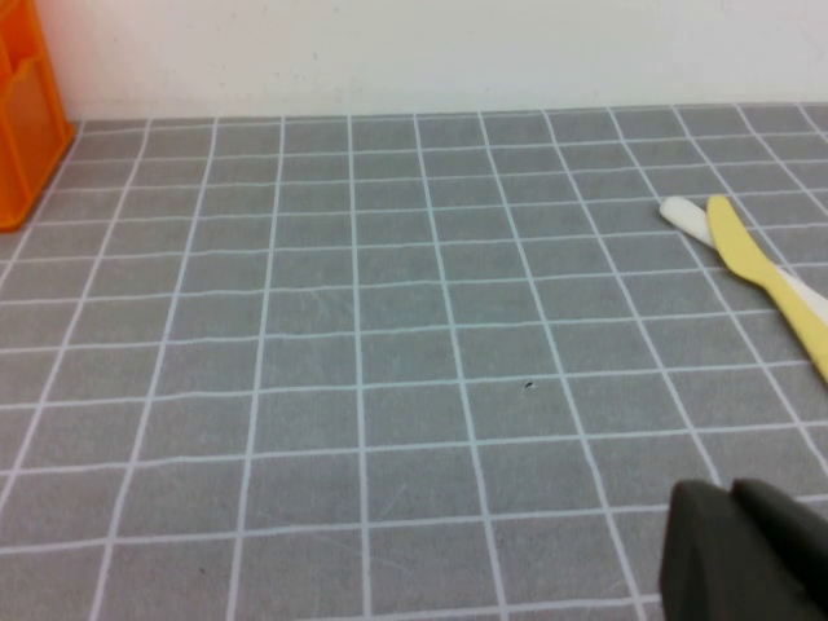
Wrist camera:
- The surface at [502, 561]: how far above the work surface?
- 0.0 centimetres
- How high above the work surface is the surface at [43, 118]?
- 3.6 centimetres
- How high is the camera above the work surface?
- 27.3 centimetres
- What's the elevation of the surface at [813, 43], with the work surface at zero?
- 5.1 centimetres
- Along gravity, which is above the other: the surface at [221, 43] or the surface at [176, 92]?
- the surface at [221, 43]
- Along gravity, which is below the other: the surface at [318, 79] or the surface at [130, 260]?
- the surface at [130, 260]
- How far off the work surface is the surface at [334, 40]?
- 5.6 centimetres
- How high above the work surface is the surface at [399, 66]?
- 3.6 centimetres
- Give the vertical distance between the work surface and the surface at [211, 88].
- 2.1 centimetres
